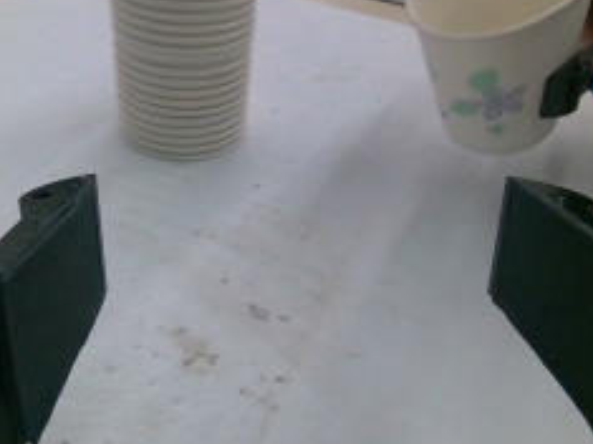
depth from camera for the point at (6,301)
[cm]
6.6
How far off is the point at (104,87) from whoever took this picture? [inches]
13.5
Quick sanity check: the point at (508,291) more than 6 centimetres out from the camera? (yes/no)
Yes
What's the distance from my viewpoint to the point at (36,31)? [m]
0.396
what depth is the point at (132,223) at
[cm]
24.4
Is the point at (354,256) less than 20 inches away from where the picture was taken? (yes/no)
Yes
